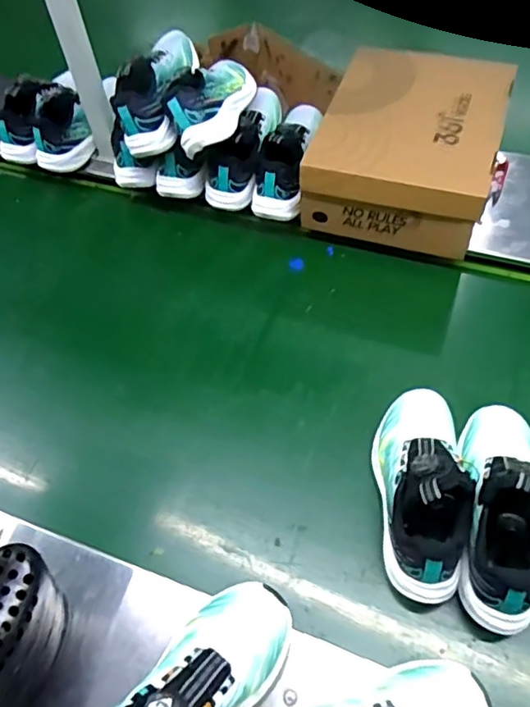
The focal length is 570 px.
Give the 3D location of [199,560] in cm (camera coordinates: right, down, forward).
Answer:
(-7.3, 23.2, 63.4)

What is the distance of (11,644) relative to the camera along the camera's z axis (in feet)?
1.511

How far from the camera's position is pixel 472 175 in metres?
0.752

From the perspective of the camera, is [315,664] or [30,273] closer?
[315,664]

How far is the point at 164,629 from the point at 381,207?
23.37 inches

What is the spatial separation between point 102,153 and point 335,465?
69.3 cm

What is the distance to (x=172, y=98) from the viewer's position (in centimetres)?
78.3

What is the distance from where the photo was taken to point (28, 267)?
2.886 feet

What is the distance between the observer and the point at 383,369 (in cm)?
75.8

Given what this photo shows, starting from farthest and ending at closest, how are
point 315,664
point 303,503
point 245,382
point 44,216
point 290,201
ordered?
point 44,216, point 290,201, point 245,382, point 303,503, point 315,664

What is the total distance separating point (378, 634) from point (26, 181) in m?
0.928

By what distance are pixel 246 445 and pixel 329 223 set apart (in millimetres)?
361

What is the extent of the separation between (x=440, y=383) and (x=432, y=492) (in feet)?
0.784

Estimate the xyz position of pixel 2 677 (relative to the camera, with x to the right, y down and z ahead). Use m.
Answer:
(-0.212, 0.262, 0.458)

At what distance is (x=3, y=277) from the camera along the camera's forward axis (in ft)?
2.842

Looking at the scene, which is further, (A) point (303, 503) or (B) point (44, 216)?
(B) point (44, 216)

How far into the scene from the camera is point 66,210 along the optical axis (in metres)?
0.980

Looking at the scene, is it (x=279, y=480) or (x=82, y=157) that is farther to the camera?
(x=82, y=157)

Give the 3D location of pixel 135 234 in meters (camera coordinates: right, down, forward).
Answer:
(-0.216, -0.199, 0.947)

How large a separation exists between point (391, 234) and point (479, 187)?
133mm

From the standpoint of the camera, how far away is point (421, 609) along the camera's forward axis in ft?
1.942

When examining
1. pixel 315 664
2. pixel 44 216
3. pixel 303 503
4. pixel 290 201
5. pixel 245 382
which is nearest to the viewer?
pixel 315 664

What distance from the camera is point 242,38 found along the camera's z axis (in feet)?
5.372
